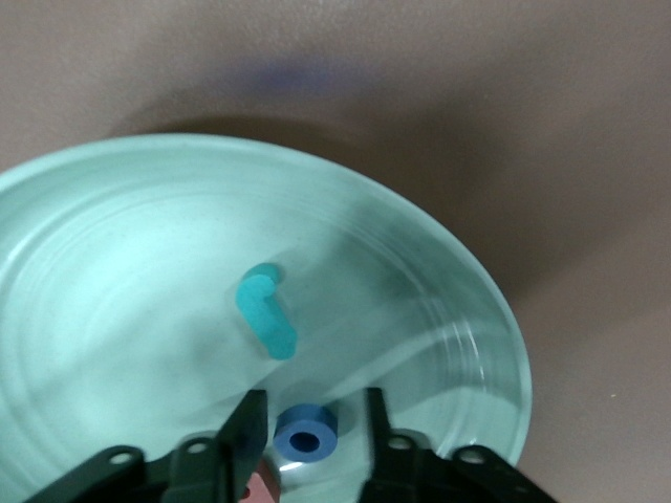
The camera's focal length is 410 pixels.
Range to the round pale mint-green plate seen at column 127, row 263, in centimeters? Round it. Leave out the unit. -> 12
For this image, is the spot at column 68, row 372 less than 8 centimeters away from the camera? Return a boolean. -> false
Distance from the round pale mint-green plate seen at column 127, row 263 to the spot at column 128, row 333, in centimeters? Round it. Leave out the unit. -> 3
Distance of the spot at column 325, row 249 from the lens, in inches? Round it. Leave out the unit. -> 5
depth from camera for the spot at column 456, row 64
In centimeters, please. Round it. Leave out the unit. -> 11
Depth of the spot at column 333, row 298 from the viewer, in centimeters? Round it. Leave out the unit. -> 13
